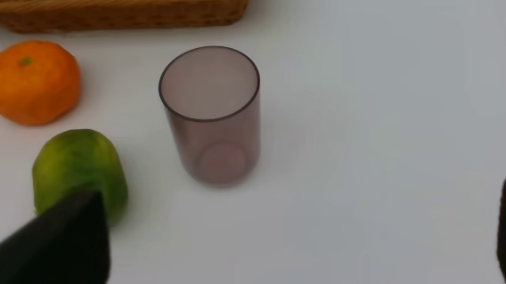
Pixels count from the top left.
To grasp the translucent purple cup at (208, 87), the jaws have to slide left.
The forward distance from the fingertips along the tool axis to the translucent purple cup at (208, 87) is 27.4 cm.
